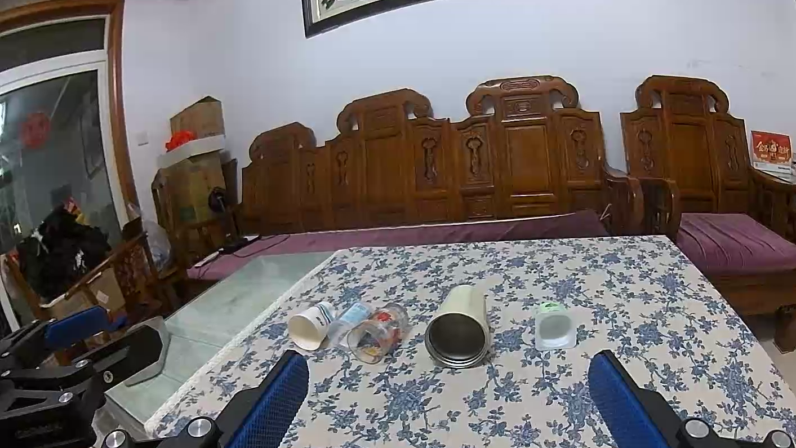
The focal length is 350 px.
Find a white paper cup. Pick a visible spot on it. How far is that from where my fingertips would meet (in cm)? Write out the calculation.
Where the fingertips would meet: pixel (451, 354), depth ≈ 12.9 cm
White paper cup: pixel (307, 327), depth ≈ 56.1 cm
Forward = object depth - fingertip depth = 56.1 - 12.9 = 43.2 cm
Right of the fingertips ≈ -24.4 cm
Down from the fingertips ≈ 8.3 cm
Total distance = √(forward² + right² + down²) = √(43.2² + (-24.4)² + 8.3²) = 50.3 cm
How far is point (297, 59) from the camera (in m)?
1.655
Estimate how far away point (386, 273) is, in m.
0.857
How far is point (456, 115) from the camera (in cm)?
158.2
